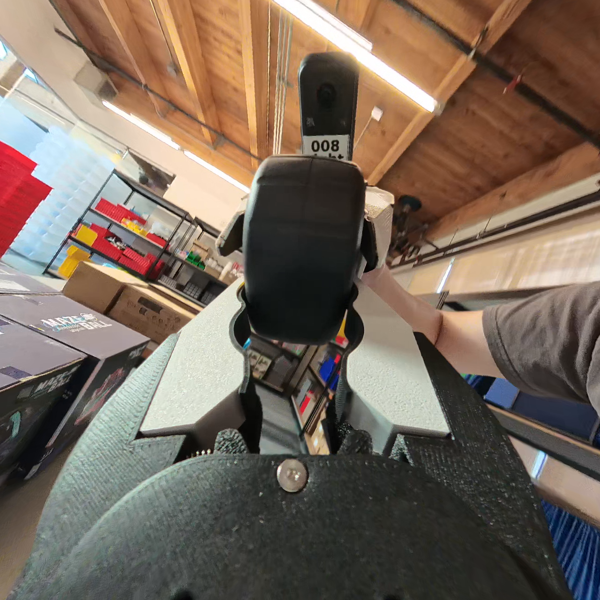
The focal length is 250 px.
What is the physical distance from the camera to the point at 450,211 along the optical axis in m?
3.418

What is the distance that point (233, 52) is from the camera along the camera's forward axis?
2869 millimetres

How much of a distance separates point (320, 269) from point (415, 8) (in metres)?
2.272

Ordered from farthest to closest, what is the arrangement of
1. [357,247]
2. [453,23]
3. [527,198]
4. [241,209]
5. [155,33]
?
[155,33], [527,198], [453,23], [241,209], [357,247]

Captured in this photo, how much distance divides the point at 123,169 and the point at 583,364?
18.759ft

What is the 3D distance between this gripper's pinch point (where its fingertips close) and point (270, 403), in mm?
3579

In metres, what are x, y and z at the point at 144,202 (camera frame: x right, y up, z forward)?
(-2.681, 1.670, 4.332)

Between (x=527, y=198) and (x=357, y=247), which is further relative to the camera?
(x=527, y=198)

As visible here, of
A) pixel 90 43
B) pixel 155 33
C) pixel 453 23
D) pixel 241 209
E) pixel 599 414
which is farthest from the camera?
pixel 90 43

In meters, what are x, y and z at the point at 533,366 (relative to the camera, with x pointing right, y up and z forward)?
(0.270, -0.077, 0.291)

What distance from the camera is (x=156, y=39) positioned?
128.80 inches

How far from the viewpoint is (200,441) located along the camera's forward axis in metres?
0.064

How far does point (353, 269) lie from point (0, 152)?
487.8 centimetres

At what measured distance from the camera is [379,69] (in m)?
1.297

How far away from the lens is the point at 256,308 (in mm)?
114

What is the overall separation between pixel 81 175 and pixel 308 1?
14.771 ft

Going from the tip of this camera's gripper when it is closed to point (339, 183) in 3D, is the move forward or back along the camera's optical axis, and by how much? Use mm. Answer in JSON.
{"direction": "back", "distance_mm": 57}

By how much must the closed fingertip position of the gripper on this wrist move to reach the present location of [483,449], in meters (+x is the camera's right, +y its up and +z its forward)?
(0.043, -0.048, -0.095)

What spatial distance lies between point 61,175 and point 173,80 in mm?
2294

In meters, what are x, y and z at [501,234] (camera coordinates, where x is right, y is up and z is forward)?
(1.899, 0.617, 2.373)

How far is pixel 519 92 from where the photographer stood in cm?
156.9

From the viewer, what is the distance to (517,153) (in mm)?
2316

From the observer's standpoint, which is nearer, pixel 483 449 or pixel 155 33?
pixel 483 449

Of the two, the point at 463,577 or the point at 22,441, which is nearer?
the point at 463,577

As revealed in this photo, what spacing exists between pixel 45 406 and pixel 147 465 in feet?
1.104

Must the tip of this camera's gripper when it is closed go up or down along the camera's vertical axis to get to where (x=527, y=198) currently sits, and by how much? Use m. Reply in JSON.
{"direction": "up", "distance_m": 0.901}

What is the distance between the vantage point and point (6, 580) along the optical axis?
220mm
